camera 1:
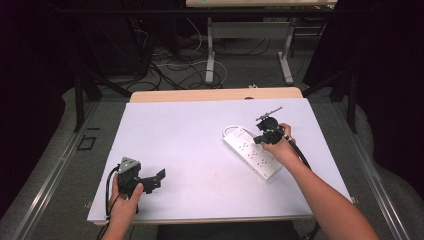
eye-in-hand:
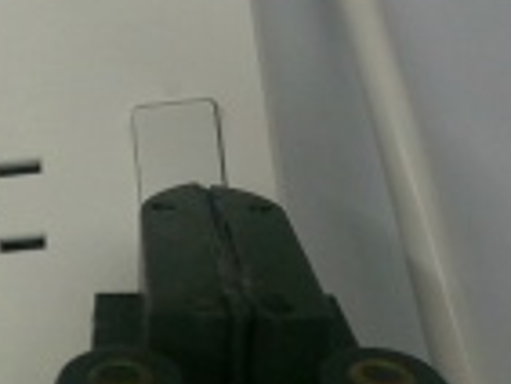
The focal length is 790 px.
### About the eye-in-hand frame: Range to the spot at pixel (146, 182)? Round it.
0.13 m

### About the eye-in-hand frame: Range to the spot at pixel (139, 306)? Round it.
0.09 m

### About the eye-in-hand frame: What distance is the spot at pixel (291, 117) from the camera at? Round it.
0.16 m

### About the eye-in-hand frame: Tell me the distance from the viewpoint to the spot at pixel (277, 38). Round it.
0.16 m

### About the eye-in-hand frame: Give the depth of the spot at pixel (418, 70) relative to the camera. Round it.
0.16 m

